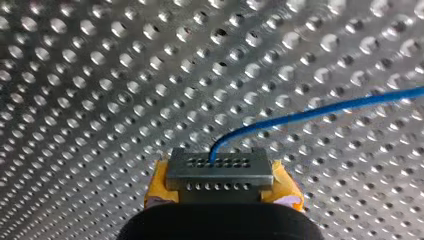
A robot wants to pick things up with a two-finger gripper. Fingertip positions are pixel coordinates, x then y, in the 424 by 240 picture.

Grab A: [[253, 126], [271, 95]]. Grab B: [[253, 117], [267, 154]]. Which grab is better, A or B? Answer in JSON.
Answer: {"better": "A", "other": "finger_hits_object"}

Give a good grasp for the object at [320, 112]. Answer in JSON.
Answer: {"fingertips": [[248, 89], [267, 131]]}

